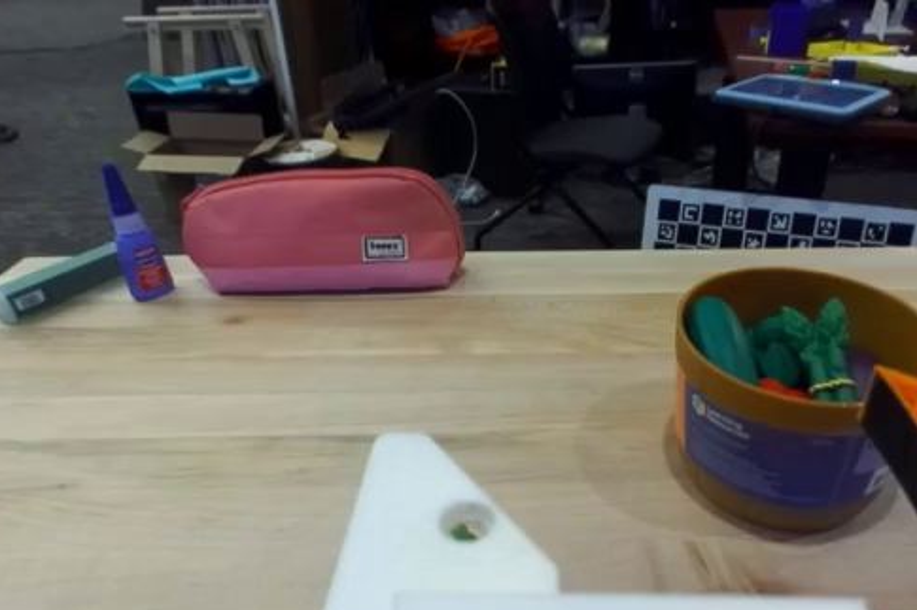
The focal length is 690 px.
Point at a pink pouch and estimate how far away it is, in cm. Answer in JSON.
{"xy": [320, 231], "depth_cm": 57.2}
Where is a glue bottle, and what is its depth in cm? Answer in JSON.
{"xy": [133, 238], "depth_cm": 58.4}
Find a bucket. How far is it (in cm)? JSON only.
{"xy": [800, 408], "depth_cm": 31.4}
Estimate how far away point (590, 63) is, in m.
3.431
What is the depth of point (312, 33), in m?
3.381
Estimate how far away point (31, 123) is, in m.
4.191
